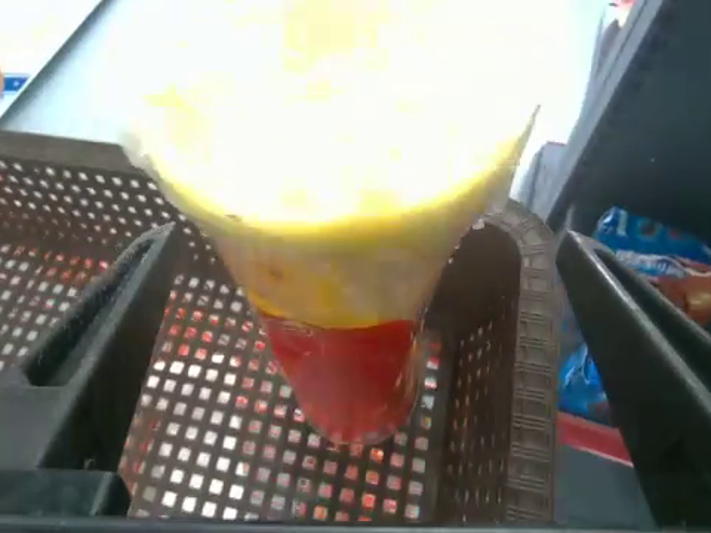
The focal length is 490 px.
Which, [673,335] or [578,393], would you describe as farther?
[578,393]

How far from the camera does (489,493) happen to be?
19.4 cm

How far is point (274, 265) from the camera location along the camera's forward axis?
8.9 centimetres

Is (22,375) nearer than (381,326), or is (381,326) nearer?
(22,375)

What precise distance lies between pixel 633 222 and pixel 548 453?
0.393 m

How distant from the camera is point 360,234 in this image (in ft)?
0.262

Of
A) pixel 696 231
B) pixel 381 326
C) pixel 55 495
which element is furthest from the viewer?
pixel 696 231

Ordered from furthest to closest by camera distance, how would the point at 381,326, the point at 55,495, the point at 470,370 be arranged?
the point at 470,370 > the point at 381,326 > the point at 55,495

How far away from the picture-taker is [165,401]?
0.900 ft

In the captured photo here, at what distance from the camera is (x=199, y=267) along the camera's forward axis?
30.0 centimetres

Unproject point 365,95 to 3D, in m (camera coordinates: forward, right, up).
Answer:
(0.090, 0.002, 0.031)

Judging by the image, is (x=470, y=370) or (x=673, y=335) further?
(x=470, y=370)

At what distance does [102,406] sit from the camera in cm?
8.3

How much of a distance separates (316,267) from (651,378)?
0.213 feet

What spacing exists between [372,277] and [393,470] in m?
0.199

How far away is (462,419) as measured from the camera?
9.75 inches

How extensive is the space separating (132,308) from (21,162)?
220 millimetres

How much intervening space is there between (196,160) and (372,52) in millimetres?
39

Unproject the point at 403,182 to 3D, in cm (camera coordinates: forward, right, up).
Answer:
(8.1, 0.8, 1.4)

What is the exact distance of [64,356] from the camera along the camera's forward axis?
3.34 inches

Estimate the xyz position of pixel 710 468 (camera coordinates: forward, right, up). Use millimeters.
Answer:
(77, 54, -31)

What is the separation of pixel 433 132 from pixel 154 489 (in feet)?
0.813

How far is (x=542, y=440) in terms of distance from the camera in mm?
187
